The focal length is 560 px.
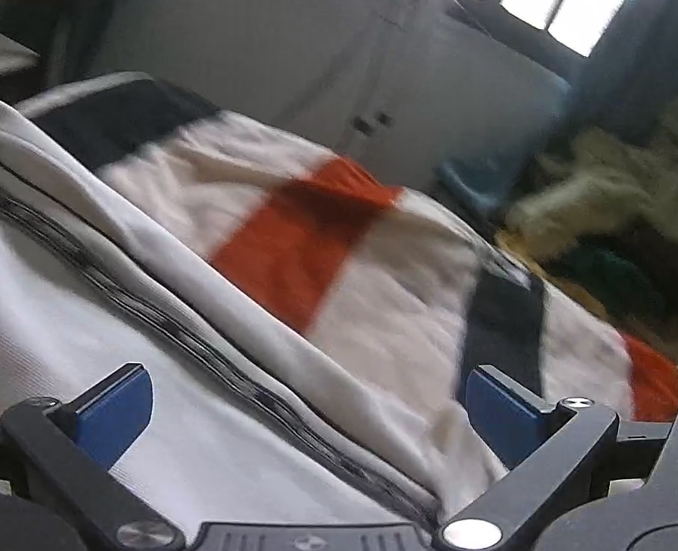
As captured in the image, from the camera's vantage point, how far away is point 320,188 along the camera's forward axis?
0.506 metres

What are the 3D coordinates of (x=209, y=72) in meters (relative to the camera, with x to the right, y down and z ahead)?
(-0.416, -0.650, 1.666)

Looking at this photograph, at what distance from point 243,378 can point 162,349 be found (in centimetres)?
4.1

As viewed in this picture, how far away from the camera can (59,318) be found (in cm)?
22.1

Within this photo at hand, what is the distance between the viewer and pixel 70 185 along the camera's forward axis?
263 mm

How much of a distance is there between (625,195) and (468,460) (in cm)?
115.2

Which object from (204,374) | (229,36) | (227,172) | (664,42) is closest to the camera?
(204,374)

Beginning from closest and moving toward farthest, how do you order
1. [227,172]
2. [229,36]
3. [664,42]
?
[227,172], [664,42], [229,36]

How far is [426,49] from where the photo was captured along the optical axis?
1.552m

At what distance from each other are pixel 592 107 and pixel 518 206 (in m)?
0.414

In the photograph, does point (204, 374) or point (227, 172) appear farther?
point (227, 172)

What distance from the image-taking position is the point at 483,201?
137.7cm

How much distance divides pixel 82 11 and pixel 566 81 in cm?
157.6

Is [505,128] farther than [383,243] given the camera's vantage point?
Yes

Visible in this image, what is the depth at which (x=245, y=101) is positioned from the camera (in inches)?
66.37

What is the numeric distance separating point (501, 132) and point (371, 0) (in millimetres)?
567

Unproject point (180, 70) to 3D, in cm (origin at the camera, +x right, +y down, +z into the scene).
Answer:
(-51.5, -66.4, 167.4)

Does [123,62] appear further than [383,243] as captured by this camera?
Yes

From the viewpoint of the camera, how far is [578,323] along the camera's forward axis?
0.590 meters

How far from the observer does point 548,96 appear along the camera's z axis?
1.550m

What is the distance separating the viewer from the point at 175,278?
272 mm

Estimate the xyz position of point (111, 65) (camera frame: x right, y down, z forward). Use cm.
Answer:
(-77.5, -70.7, 168.1)

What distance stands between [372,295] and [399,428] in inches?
6.40
